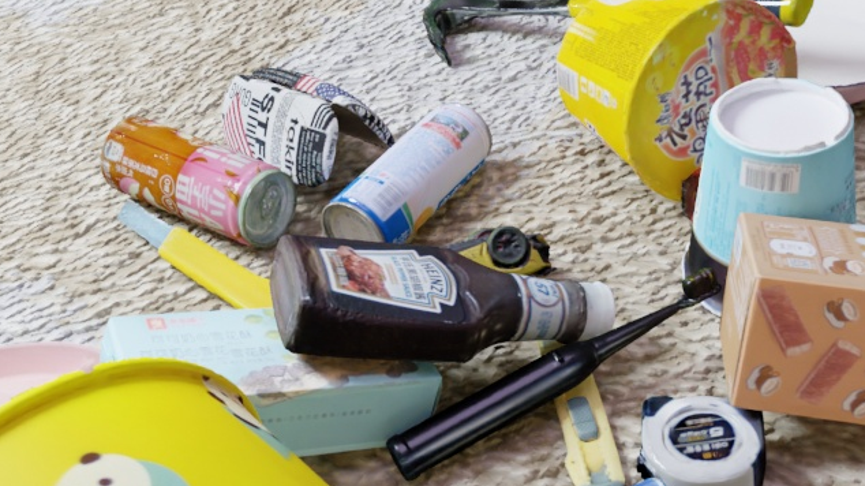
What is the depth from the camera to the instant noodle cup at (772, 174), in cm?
74.2
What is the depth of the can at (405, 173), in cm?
85.4
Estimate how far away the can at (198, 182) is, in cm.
88.3
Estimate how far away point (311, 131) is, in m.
0.87
